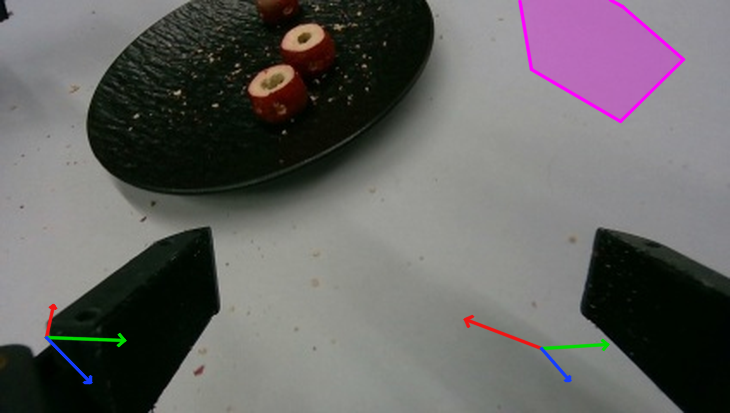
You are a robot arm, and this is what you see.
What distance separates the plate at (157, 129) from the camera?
Looks like 21.2 centimeters.
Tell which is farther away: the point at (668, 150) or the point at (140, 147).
The point at (140, 147) is the farther one.
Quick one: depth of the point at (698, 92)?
It's about 17.1 centimeters away.
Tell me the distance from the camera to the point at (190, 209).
Maybe 19.1 centimeters.
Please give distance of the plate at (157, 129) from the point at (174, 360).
I get 17.9 centimeters.
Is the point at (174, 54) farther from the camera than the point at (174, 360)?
Yep
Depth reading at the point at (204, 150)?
Estimated at 19.5 centimeters.
